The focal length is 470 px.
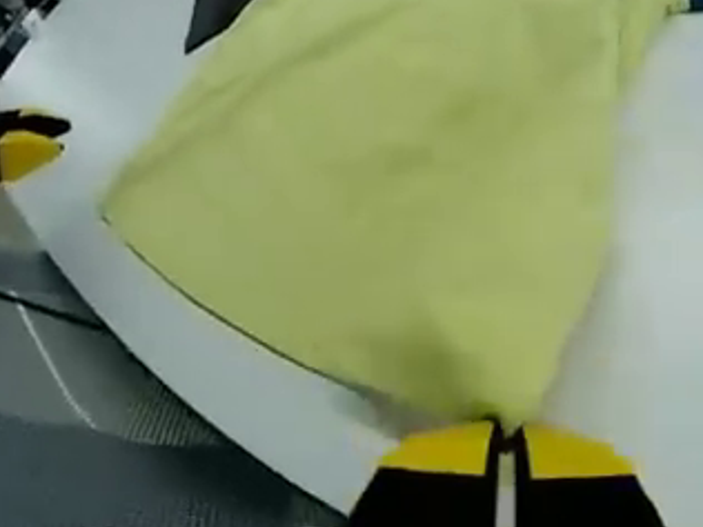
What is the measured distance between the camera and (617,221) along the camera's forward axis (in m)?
0.152

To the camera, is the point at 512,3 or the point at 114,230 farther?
the point at 114,230

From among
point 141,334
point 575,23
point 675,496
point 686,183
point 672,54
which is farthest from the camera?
point 141,334

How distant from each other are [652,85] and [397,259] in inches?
5.44

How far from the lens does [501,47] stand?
21.1cm

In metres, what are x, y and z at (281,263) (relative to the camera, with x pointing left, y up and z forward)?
(0.033, -0.001, 0.219)

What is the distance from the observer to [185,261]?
25.5cm

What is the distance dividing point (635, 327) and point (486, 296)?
0.053 metres

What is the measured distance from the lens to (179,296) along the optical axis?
9.75 inches

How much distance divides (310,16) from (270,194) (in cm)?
15.3

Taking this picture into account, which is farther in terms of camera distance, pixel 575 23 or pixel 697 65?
pixel 575 23

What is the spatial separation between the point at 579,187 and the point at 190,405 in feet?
0.661

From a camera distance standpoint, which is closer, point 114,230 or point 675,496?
point 675,496

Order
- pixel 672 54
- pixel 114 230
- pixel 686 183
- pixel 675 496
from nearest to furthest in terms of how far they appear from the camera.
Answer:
pixel 675 496 → pixel 686 183 → pixel 672 54 → pixel 114 230

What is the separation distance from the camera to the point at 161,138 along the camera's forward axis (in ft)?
1.079

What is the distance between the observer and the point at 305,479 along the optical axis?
173 millimetres

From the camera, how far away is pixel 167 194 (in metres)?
0.291

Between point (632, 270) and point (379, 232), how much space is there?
0.104m

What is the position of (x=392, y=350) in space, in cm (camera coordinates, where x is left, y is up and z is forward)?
(-1.4, -3.2, 17.3)

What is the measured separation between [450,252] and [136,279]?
0.662 ft

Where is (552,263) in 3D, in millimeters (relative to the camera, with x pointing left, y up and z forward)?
(-65, -1, 144)

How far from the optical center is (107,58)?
0.511 m

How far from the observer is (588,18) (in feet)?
0.622
